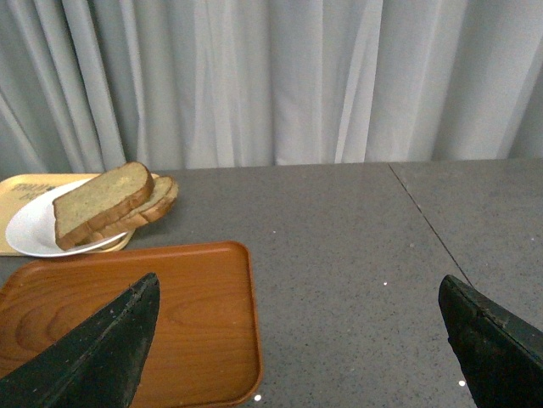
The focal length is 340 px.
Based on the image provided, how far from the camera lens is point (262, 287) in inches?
16.43

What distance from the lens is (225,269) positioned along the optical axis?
17.41 inches

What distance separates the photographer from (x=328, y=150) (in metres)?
0.674

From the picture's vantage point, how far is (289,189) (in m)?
0.618

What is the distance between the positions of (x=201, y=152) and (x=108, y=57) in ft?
0.746

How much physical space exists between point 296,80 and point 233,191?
22.3cm

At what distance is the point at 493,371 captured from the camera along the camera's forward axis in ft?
0.255

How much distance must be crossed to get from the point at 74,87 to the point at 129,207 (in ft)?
0.944

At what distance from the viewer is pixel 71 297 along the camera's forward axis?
0.408m

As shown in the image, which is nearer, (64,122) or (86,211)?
(86,211)

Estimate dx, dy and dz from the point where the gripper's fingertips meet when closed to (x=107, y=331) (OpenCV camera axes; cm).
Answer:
(-4.4, 0.4, -2.8)

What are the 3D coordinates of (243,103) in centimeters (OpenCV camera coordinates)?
(-5.3, -19.3, 62.4)

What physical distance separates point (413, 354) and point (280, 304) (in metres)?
0.149

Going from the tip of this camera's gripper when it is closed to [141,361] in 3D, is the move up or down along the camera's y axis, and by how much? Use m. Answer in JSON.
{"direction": "down", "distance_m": 0.018}

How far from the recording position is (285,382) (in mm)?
318

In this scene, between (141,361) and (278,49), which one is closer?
(141,361)

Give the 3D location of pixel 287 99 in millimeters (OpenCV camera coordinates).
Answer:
(28, -195, 604)

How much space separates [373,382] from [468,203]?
389 millimetres

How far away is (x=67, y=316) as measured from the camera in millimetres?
385

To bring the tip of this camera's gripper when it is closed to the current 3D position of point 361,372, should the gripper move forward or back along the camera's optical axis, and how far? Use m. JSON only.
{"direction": "forward", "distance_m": 0.225}

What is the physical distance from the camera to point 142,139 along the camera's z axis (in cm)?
65.1

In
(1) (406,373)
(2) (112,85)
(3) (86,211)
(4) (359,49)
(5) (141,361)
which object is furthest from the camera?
(2) (112,85)

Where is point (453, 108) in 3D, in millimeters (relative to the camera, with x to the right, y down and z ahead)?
(363, -199, 669)

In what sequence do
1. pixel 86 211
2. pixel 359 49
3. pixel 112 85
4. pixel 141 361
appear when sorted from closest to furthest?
pixel 141 361
pixel 86 211
pixel 359 49
pixel 112 85

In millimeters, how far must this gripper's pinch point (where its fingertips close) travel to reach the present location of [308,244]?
388

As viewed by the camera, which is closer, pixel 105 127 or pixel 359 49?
pixel 359 49

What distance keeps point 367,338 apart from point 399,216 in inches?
9.68
